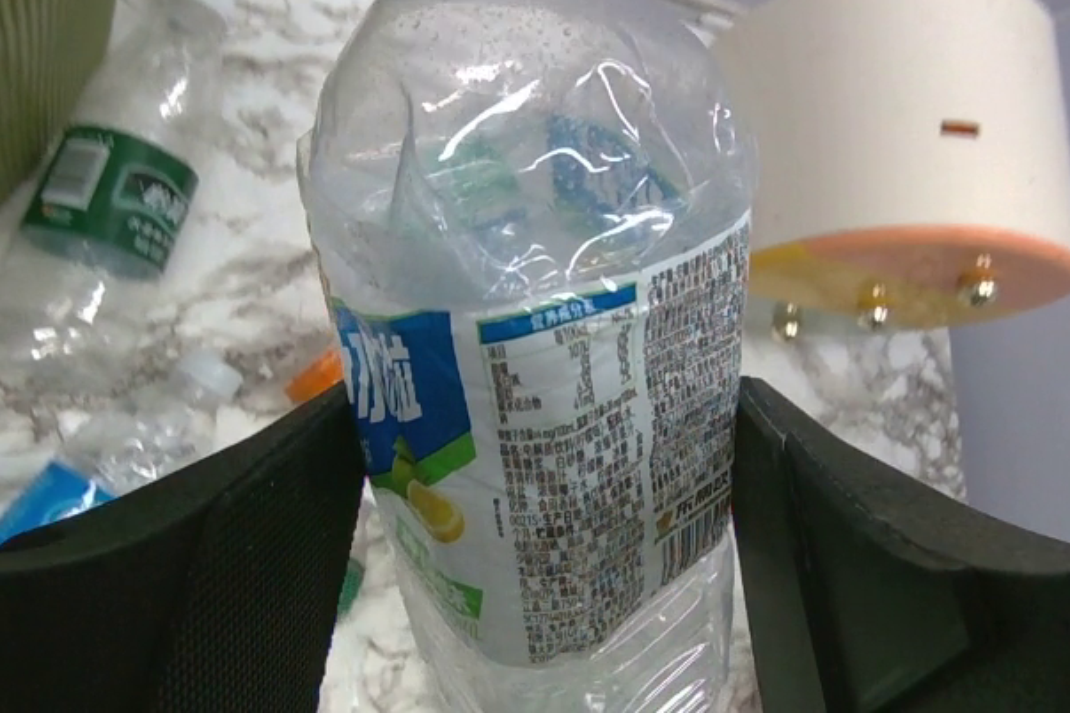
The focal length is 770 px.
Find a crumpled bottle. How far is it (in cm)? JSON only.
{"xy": [536, 252], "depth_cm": 9.5}
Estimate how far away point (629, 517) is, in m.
0.117
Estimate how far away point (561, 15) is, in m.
0.098
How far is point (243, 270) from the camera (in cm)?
43.8
